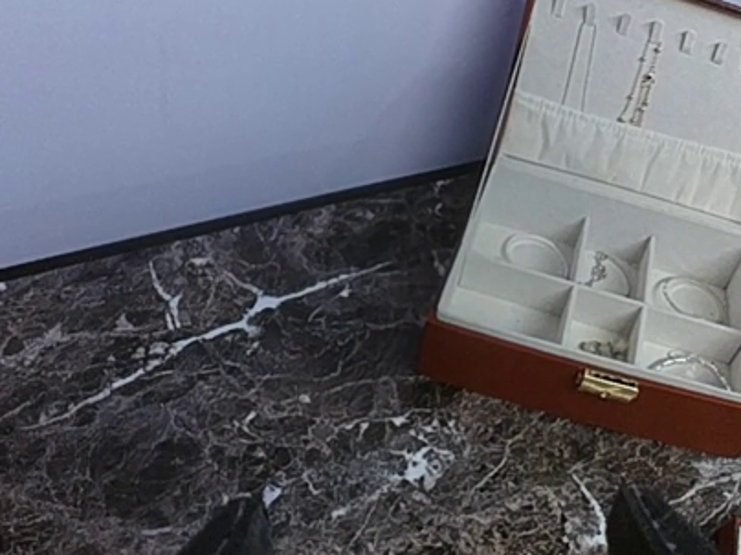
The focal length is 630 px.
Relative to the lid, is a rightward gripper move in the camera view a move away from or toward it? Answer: Toward
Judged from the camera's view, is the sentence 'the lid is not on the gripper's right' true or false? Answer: False
